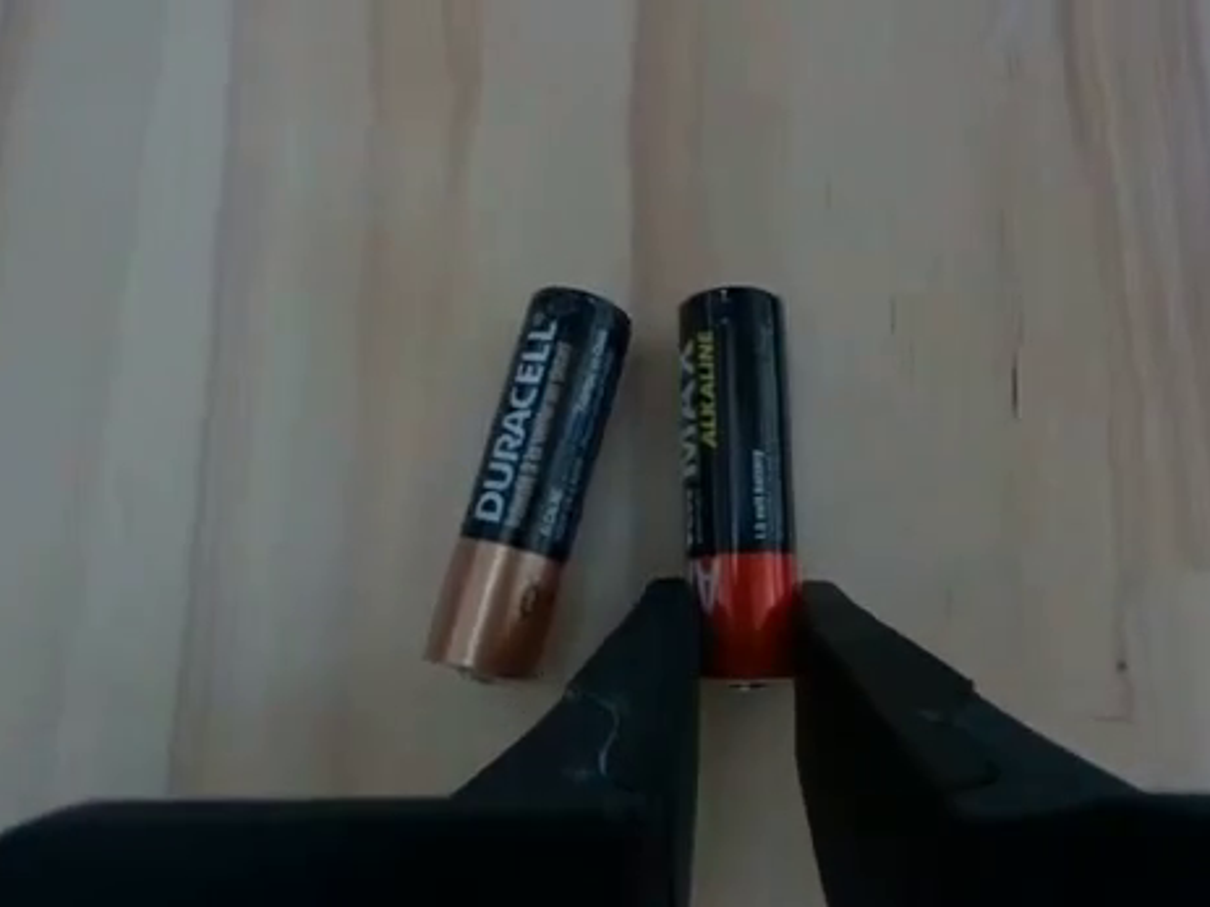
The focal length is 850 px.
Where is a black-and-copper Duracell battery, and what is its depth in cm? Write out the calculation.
Position in the image: (492, 623)
Edge pixels: (475, 675), (587, 293)
Apparent size = √((587 - 475)² + (675 - 293)²) = 398 px
True size ≈ 4.8 cm
Depth = focal length · true size / apparent size = 850 · 4.8 / 398 = 10.3 cm
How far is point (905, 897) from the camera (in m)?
0.07
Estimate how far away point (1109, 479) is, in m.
0.12
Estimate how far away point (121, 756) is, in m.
0.10
